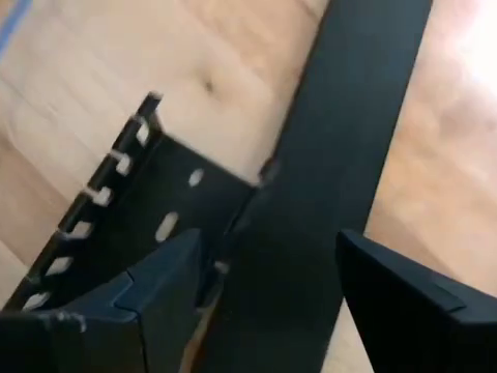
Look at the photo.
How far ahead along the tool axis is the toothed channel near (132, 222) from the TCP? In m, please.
~0.032 m
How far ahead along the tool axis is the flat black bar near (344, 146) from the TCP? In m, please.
~0.052 m
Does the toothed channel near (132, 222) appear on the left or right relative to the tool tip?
Left
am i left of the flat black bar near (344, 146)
Yes
